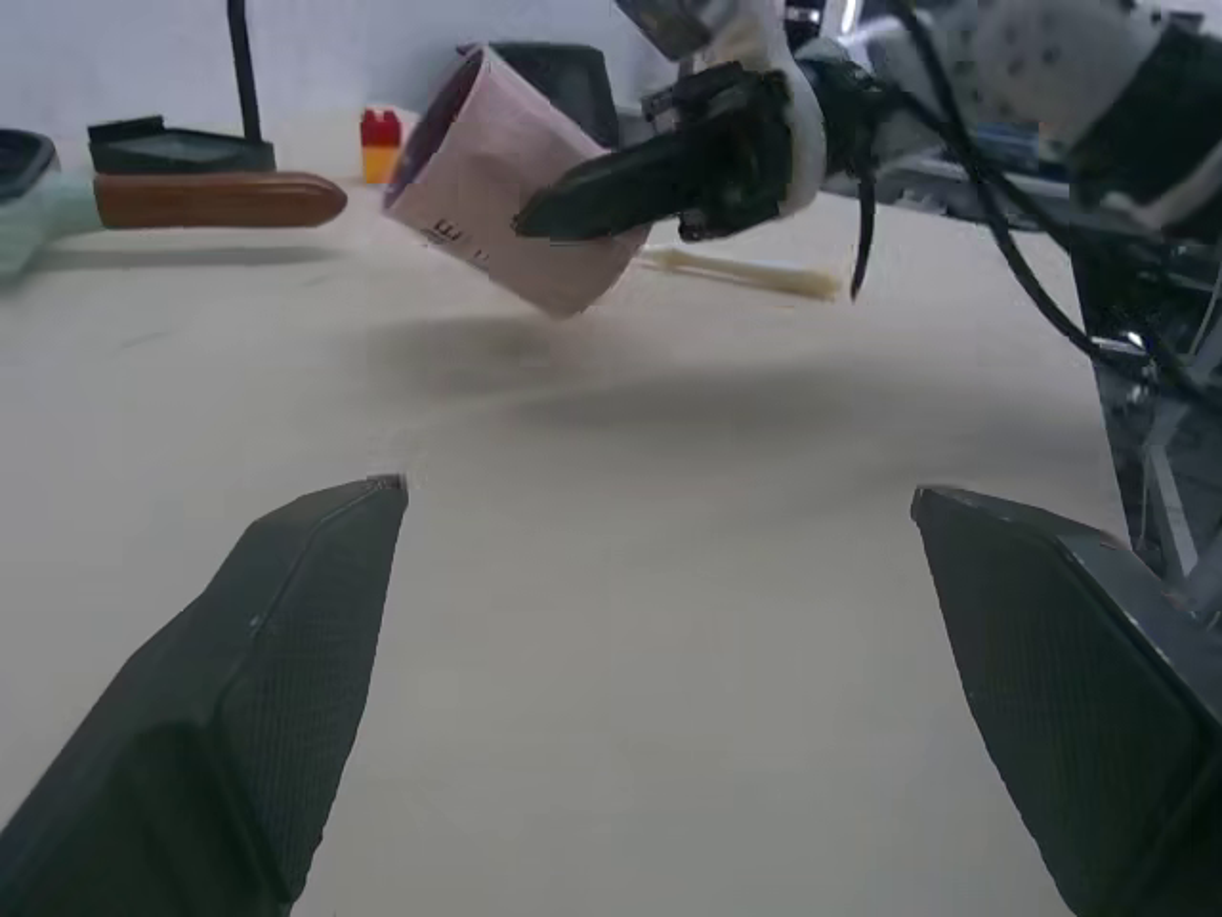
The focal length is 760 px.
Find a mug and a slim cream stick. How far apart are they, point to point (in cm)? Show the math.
Mug: pixel (512, 209), depth ≈ 32.1 cm
Slim cream stick: pixel (743, 276), depth ≈ 50.5 cm
Difference across the image ≈ 13.2 cm
Depth difference = 50.5 − 32.1 = 18.4 cm
Straight-line distance = √(difference across the image² + depth difference²) = √(13.2² + 18.4²) = 22.6 cm
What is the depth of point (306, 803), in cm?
6.9
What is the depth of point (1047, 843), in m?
0.074
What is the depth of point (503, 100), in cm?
30.6
